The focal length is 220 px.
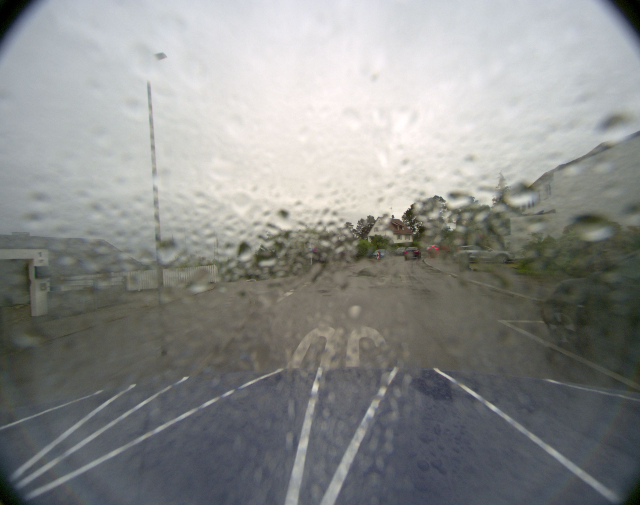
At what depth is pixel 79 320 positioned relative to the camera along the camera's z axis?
7.18 meters

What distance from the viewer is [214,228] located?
1379 cm

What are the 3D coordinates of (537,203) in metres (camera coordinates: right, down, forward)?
(22.89, -5.42, 23.80)

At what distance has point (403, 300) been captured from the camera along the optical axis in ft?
24.3

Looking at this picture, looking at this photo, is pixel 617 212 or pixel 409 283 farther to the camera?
pixel 617 212

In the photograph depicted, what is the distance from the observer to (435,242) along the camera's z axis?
66.1 metres

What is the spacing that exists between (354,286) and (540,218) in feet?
68.1

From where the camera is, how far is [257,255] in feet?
260

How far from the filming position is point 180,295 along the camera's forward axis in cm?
1007

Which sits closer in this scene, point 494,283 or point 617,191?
point 494,283

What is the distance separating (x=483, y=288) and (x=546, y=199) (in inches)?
813

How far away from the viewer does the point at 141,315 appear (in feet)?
21.8

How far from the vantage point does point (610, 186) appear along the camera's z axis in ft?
58.7

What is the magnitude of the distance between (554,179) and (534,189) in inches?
213

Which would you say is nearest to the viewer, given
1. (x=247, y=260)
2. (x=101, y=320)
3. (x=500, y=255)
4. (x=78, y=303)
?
(x=101, y=320)

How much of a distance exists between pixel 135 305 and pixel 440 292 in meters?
11.7

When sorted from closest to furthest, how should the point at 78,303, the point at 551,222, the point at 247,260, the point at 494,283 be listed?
1. the point at 78,303
2. the point at 494,283
3. the point at 551,222
4. the point at 247,260

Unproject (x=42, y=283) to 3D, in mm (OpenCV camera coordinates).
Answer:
(-9659, 1002, 7775)

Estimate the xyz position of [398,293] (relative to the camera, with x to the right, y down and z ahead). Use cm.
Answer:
(296, 146, 858)

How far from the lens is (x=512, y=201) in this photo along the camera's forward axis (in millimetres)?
26654

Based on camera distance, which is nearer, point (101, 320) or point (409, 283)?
point (101, 320)

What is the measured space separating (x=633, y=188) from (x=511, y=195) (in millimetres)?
9391

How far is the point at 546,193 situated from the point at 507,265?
10.4 metres
